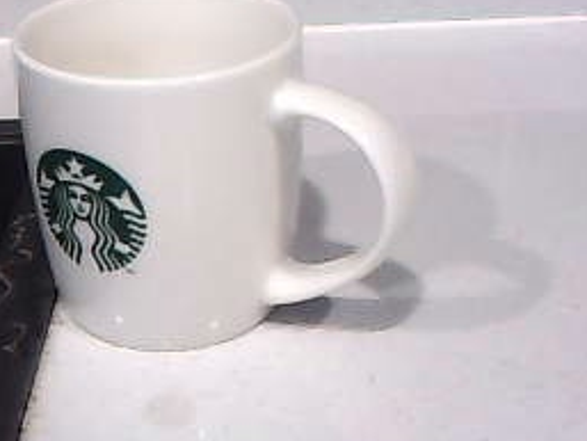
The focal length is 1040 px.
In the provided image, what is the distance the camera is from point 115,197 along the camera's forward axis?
286 mm

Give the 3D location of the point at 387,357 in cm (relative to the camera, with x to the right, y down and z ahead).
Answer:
(2.7, 4.0, 31.6)

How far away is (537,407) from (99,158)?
0.138 meters

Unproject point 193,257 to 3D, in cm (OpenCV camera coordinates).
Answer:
(-2.9, 1.0, 29.6)

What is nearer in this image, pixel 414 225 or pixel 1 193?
pixel 414 225

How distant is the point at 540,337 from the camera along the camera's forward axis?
32.6 cm

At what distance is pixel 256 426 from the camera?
29.0cm

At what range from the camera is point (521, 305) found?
340 millimetres

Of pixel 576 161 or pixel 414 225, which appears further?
pixel 576 161

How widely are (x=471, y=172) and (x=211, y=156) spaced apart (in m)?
0.165

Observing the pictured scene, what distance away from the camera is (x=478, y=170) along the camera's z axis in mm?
418

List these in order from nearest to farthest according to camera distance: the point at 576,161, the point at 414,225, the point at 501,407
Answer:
the point at 501,407
the point at 414,225
the point at 576,161

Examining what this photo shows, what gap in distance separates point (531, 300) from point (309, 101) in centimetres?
10.6

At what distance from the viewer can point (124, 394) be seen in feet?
0.985

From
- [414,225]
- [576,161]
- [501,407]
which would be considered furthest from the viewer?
[576,161]

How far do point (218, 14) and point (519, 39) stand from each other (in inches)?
9.64

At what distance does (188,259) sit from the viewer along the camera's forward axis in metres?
0.296

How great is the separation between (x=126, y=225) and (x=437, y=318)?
105 millimetres

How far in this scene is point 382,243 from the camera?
0.971ft

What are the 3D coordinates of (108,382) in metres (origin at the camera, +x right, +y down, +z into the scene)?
(-0.054, 0.048, 0.305)

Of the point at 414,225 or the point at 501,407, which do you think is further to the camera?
the point at 414,225

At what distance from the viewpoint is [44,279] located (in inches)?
13.54

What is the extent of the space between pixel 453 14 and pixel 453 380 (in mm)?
293
